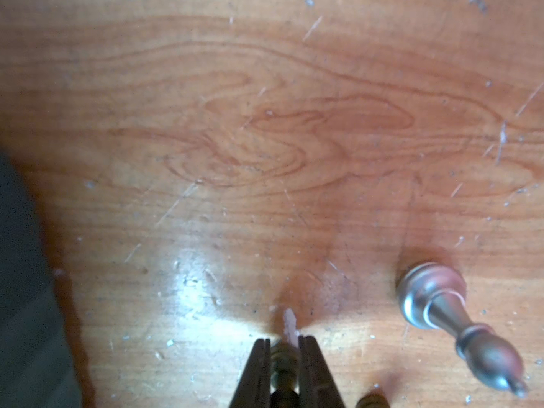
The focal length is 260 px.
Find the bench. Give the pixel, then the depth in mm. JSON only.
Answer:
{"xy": [284, 140], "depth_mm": 85}

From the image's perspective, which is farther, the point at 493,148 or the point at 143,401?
the point at 143,401

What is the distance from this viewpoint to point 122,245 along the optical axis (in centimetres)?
9.4

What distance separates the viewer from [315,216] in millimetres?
92

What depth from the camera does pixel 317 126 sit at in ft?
0.274

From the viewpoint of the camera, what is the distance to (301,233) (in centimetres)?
9.4

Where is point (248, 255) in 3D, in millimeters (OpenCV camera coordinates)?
(-9, 18, 96)

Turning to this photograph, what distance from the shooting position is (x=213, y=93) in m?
0.081

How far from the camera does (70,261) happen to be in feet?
0.312

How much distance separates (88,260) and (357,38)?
0.114 metres

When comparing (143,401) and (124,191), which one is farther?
(143,401)

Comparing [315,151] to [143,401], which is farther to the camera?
[143,401]

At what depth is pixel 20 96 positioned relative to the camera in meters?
0.080

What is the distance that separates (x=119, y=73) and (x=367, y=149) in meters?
0.080

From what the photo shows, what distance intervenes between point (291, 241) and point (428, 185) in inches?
2.07

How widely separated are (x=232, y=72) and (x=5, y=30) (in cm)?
6.3

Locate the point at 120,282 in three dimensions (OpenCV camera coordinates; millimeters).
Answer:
(-55, 27, 98)

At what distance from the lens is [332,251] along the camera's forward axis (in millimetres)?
96
